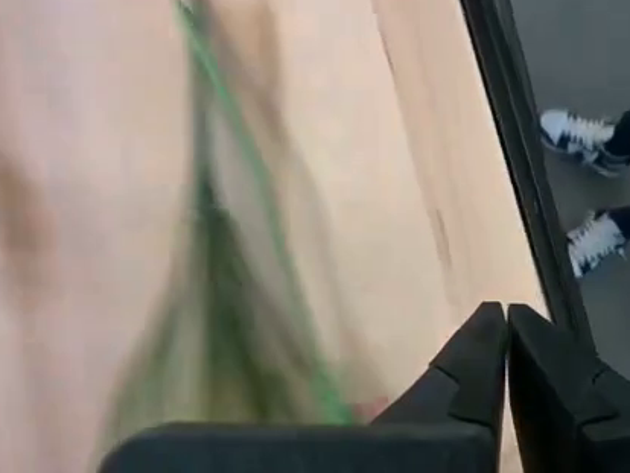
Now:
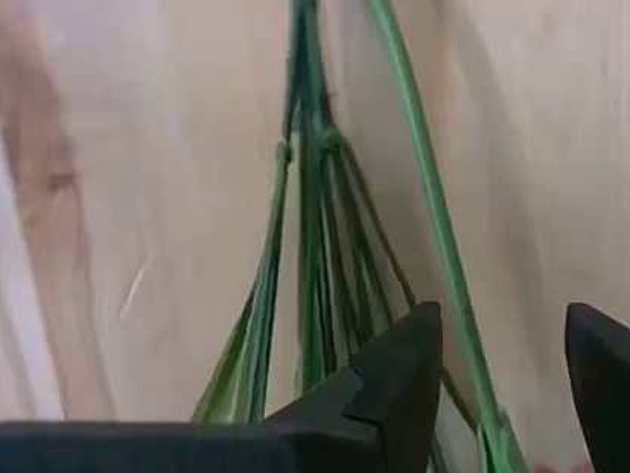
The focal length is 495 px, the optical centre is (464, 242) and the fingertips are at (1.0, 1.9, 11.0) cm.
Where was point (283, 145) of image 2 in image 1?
[193, 216]
